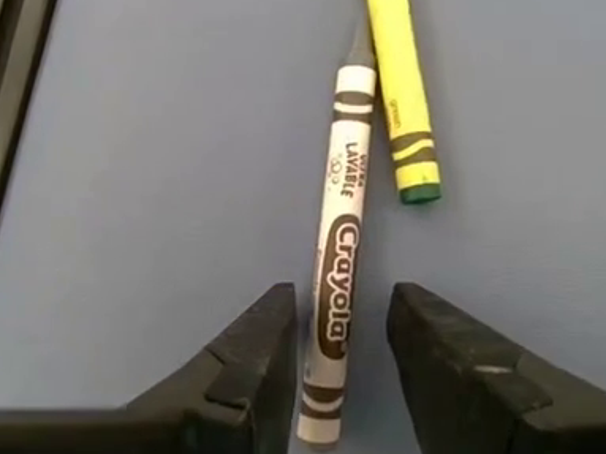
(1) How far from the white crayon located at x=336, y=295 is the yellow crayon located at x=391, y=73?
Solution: 1.8 in
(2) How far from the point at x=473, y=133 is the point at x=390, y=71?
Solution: 0.8 in
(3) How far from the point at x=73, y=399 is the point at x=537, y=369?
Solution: 3.8 in
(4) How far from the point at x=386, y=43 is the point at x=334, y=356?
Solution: 2.5 in
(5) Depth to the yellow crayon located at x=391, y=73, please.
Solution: 4.0 in
